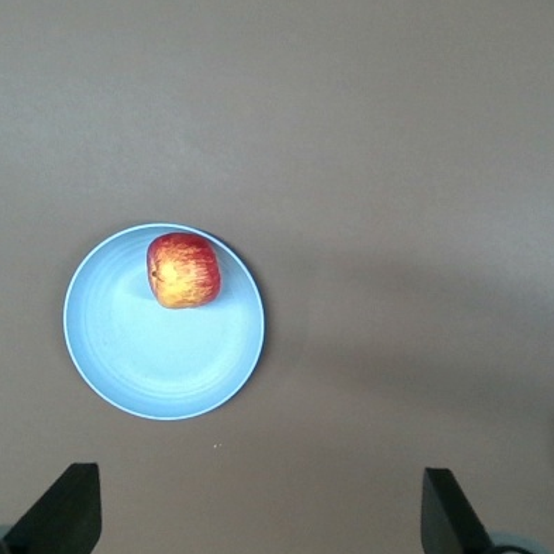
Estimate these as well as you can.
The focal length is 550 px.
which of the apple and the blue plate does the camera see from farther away the blue plate
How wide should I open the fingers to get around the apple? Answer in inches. 2.6 inches
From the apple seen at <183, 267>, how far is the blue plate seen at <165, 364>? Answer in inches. 5.1 inches
